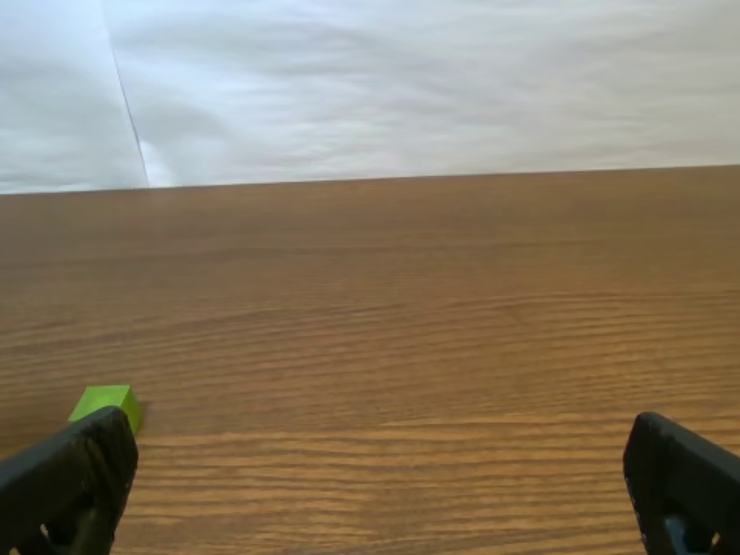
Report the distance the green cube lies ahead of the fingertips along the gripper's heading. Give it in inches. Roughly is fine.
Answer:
Around 6 inches
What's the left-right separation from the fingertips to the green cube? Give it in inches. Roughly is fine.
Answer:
Left by 7 inches
